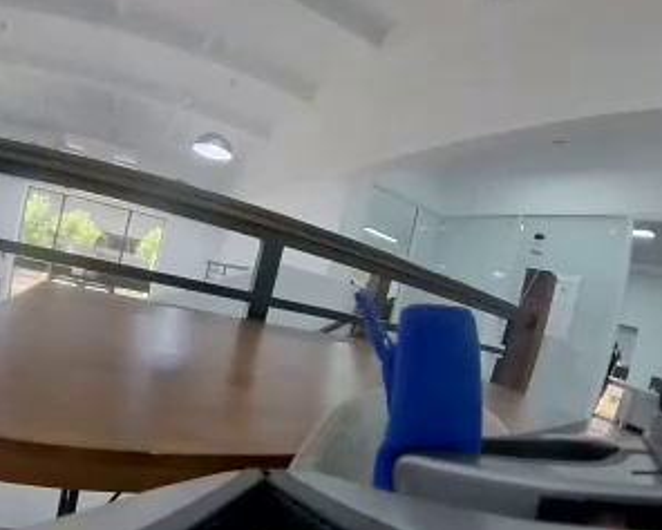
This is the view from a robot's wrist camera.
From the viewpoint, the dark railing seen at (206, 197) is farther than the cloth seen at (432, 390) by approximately 64 centimeters.
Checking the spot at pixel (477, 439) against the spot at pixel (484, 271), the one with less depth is the spot at pixel (477, 439).
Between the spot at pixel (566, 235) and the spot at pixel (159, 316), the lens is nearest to the spot at pixel (159, 316).
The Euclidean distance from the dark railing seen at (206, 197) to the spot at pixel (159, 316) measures 35 centimeters.
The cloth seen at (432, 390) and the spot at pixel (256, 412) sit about 17 centimeters from each other.
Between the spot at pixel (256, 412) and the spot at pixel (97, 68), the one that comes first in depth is the spot at pixel (256, 412).
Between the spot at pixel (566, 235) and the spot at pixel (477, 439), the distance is 414 centimeters.
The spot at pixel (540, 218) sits 371 centimeters from the camera.
